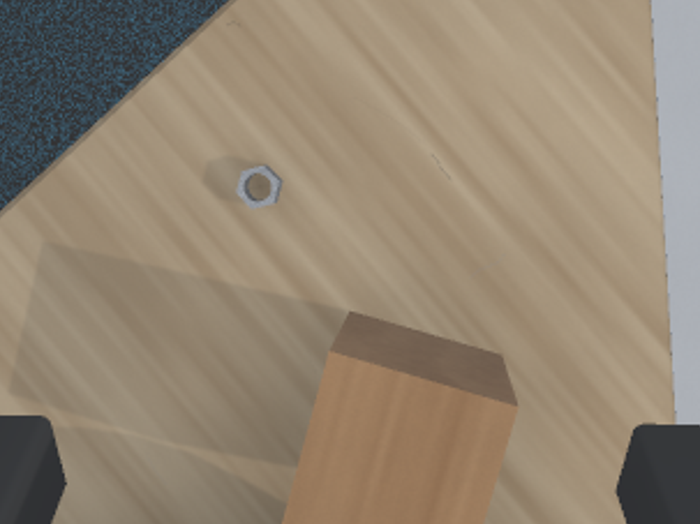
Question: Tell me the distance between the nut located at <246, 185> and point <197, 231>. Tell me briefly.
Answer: Roughly 1.8 centimetres.

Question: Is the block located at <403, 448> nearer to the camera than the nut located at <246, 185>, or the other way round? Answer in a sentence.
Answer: The block is closer to the camera.

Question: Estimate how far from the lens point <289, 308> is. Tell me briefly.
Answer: 19.8 centimetres from the camera.

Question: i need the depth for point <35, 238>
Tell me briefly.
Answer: Roughly 20.3 centimetres from the viewpoint.

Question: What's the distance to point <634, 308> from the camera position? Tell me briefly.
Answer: 18.9 centimetres.

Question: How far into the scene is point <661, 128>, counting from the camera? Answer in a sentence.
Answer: It's about 18.2 centimetres away.

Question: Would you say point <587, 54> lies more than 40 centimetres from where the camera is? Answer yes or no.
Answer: no

